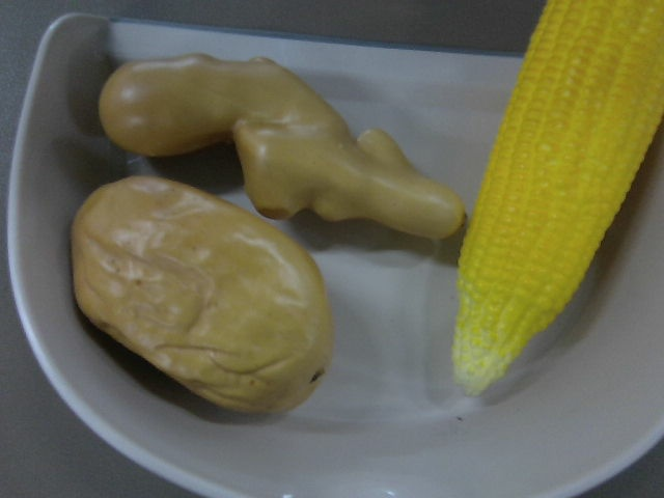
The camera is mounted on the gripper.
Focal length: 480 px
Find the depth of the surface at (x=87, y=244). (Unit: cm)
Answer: 13.4
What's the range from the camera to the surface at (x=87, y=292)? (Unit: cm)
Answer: 13.3
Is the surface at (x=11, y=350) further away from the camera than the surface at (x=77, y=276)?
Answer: Yes.
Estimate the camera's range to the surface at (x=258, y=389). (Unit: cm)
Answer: 13.3
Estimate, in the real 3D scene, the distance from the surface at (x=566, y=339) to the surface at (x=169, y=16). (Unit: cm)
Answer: 20.7
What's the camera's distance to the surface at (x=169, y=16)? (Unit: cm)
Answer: 20.1
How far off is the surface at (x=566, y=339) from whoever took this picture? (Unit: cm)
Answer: 18.6
